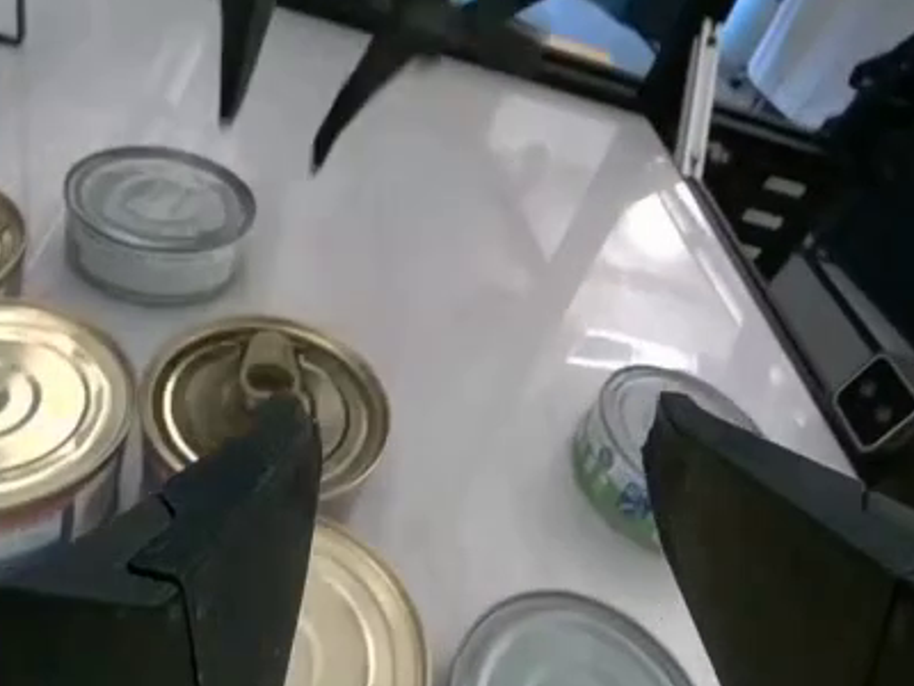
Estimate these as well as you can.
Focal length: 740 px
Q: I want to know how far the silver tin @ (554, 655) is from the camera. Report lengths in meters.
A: about 0.228 meters
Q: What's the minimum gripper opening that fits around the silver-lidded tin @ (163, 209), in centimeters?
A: about 7.9 centimeters
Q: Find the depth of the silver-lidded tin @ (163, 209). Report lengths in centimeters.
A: about 34.1 centimeters
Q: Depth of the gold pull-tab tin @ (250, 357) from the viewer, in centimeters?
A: about 27.1 centimeters
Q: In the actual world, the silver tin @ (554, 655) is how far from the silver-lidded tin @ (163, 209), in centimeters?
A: about 24.8 centimeters
